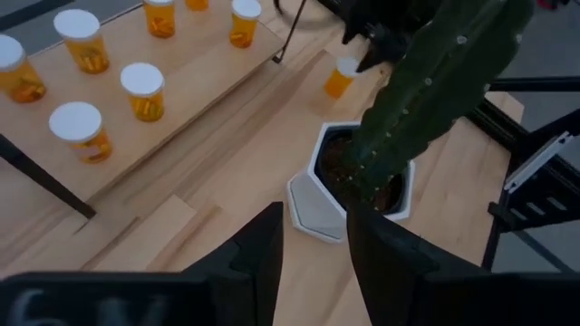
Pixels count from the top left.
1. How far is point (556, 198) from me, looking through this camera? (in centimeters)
Depth: 67.4 cm.
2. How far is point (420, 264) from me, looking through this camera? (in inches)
2.5 in, roughly.
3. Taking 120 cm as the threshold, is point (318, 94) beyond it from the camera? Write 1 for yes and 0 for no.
0
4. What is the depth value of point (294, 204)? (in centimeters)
Looks like 42.5 cm.
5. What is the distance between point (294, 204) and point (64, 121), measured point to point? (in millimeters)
It's about 286 mm.
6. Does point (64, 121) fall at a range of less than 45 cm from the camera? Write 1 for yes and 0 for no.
1
